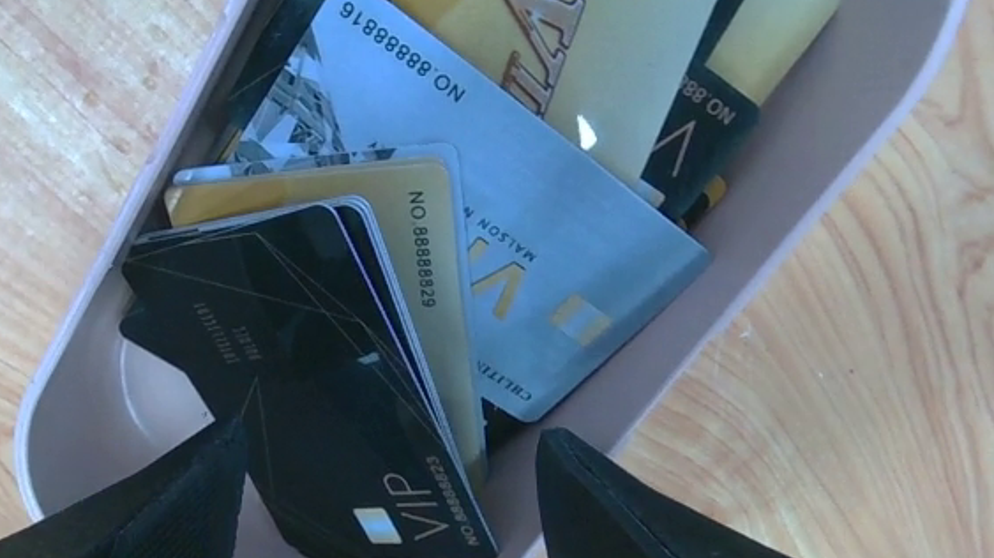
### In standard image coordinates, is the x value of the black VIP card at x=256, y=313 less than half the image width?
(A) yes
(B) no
A

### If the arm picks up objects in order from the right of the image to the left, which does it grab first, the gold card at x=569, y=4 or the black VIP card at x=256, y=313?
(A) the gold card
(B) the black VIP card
A

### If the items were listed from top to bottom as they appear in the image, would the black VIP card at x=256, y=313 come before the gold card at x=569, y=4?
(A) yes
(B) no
B

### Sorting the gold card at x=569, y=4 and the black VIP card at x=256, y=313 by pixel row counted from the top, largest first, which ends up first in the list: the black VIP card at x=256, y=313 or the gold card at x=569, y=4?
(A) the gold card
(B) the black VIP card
B

